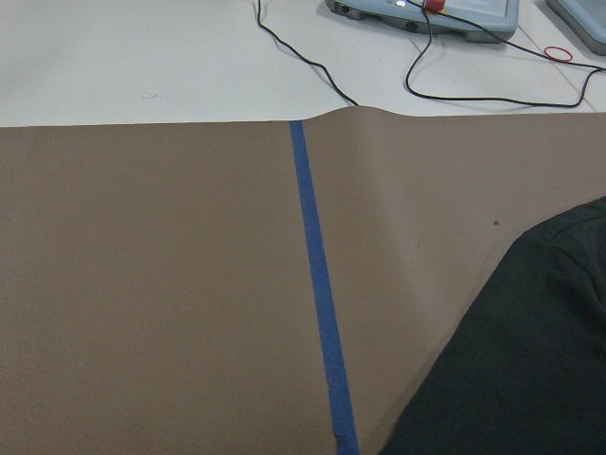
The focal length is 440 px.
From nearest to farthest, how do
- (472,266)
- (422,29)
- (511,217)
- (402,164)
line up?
(472,266) < (511,217) < (402,164) < (422,29)

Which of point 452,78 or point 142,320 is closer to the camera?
point 142,320

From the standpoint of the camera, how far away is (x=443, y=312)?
24.3cm

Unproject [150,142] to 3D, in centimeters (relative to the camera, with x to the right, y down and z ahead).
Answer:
(-11.3, -6.4, 32.4)

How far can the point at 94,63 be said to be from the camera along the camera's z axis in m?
0.582

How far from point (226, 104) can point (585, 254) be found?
414mm

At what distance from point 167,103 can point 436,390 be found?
0.454 m

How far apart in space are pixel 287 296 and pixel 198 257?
5.9cm

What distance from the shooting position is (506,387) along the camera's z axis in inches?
8.37

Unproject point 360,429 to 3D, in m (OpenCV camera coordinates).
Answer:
(0.026, 0.091, 0.201)

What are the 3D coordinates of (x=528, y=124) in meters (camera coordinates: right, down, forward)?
(0.184, -0.086, 0.360)

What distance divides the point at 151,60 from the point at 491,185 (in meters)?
0.481

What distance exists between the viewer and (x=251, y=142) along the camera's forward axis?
32.9 centimetres

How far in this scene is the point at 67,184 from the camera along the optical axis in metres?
0.293

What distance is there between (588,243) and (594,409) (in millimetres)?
107

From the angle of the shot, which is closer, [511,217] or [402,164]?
[511,217]

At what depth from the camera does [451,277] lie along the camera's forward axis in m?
0.258

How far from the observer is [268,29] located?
26.21 inches

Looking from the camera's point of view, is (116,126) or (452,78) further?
(452,78)

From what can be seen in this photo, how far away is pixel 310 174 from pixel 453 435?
0.182 meters

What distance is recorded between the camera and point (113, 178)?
0.298 m

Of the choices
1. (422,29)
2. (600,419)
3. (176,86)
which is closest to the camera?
(600,419)

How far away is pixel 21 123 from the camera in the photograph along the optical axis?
1.620 ft
